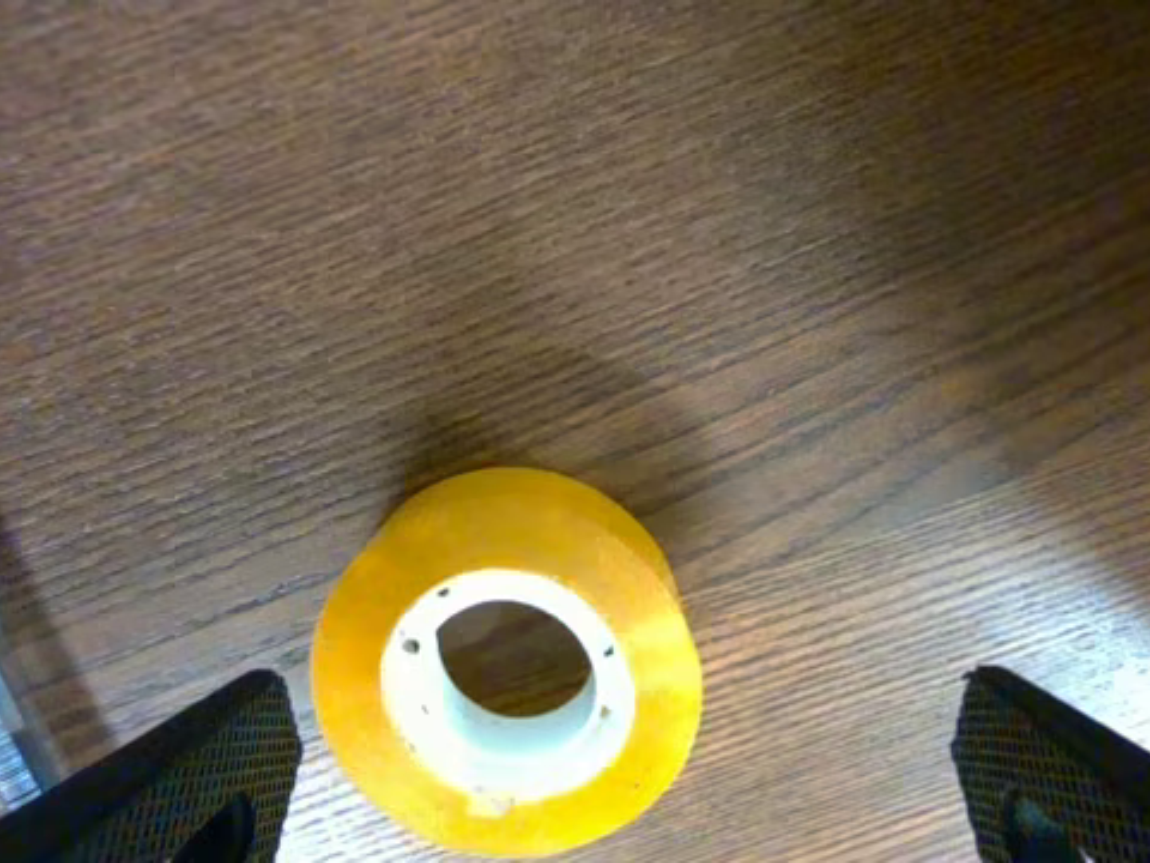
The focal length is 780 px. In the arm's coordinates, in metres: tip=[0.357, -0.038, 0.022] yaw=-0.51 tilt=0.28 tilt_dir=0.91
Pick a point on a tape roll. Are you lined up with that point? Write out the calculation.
Tape roll: pixel (509, 787)
Where the gripper would land: (625, 661)
Error right in the picture ≈ -0.016 m
Error up in the picture ≈ -0.020 m
Picture right, in the arm's axes = (cos(yaw), sin(yaw)) = (cos(-0.51), sin(-0.51)) = (0.873, -0.488)
Picture up, in the arm's axes = (-sin(yaw), cos(yaw)) = (0.488, 0.873)
Move = error right * picture right + error up * picture up = -0.016 * (0.873, -0.488) + (-0.020) * (0.488, 0.873) = (-0.024, -0.010) m
New position = tip + move = (0.357, -0.038) + (-0.024, -0.010) = (0.333, -0.048) m
Length of the move = sqrt((-0.024)^2 + (-0.010)^2) = 0.026 m
Lined up (within 0.02 m)? 0.026 >= 0.02, so no
